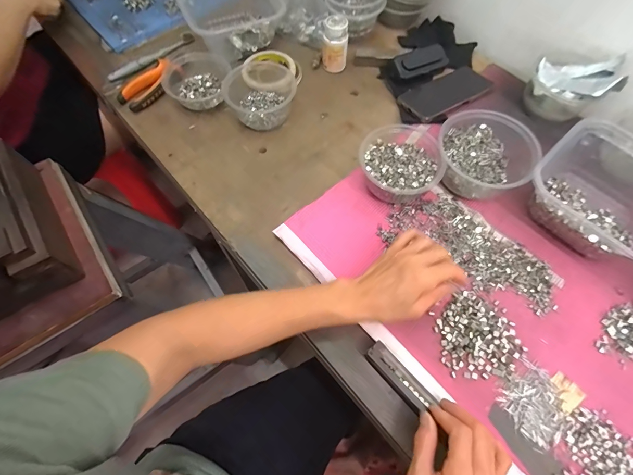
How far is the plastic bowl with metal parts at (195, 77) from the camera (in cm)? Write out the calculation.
Endpoints: (162, 75), (226, 75)
Actual size ≈ 11.1 cm
Apparent size = 226 − 162 = 64 px
Focal length ≈ 330 px
Distance = focal length × actual size / apparent size = 330 × 11.1 / 64 = 57.2 cm
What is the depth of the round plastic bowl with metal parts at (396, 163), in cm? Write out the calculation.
Endpoints: (359, 163), (445, 163)
Actual size ≈ 12.5 cm
Apparent size = 445 − 359 = 86 px
Distance = focal length × actual size / apparent size = 330 × 12.5 / 86 = 48.0 cm
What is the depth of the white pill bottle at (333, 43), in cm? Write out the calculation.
Endpoints: (336, 14), (333, 73)
Actual size ≈ 10.7 cm
Apparent size = √((336 − 333)² + (73 − 14)²) = 59 px
Distance = focal length × actual size / apparent size = 330 × 10.7 / 59 = 59.8 cm
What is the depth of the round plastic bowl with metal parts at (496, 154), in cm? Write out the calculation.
Endpoints: (441, 154), (542, 154)
Actual size ≈ 14.8 cm
Apparent size = 542 − 441 = 101 px
Distance = focal length × actual size / apparent size = 330 × 14.8 / 101 = 48.4 cm
